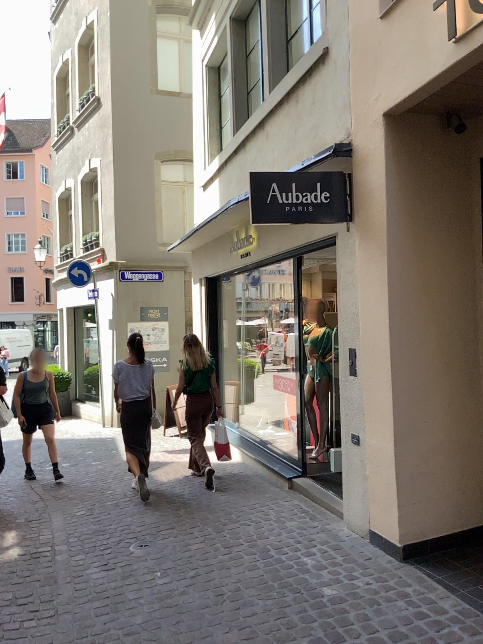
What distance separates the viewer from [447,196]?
3.61 metres

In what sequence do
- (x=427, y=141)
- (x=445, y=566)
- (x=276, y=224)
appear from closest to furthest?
(x=445, y=566), (x=427, y=141), (x=276, y=224)

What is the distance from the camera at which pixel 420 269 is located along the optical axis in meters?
3.54

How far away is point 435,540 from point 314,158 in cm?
277

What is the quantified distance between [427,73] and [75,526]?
4177 mm

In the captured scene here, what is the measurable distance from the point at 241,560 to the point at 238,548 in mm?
224

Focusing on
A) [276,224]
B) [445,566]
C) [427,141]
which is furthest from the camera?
[276,224]

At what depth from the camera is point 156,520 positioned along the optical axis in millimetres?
4496

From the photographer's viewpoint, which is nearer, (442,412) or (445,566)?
(445,566)

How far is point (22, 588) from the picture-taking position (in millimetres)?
3344

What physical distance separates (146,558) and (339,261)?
98.7 inches

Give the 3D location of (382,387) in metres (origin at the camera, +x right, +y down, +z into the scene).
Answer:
(0.95, 0.46, 3.64)

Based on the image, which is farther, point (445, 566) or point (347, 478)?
point (347, 478)

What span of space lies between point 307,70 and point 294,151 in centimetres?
61

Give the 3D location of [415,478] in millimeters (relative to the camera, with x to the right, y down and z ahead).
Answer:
(1130, 1034, 3502)

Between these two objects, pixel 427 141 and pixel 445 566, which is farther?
pixel 427 141

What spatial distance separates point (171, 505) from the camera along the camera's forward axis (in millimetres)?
4887

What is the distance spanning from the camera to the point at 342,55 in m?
4.01

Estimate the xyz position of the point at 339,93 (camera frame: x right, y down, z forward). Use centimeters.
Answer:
(73, -171, 402)

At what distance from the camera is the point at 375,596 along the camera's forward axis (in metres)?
2.94

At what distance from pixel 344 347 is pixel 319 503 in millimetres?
1510

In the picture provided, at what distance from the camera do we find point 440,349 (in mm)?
3582

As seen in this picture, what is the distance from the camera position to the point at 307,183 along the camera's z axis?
3855 mm
